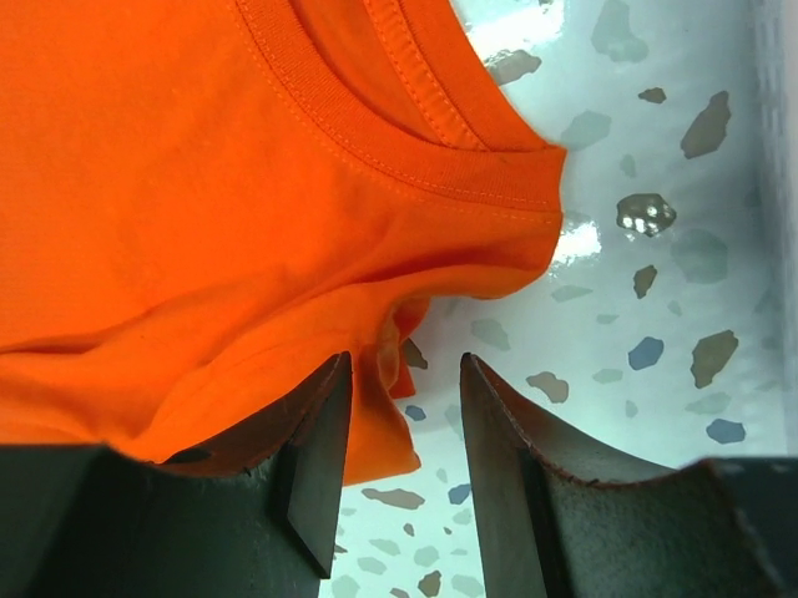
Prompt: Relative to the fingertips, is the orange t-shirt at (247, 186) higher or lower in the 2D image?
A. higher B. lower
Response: A

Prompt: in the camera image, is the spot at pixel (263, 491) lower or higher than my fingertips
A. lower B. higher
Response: A

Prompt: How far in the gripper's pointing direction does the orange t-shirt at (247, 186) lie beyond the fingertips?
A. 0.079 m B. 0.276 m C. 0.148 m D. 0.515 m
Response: A

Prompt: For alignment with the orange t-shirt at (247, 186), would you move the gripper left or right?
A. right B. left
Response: B

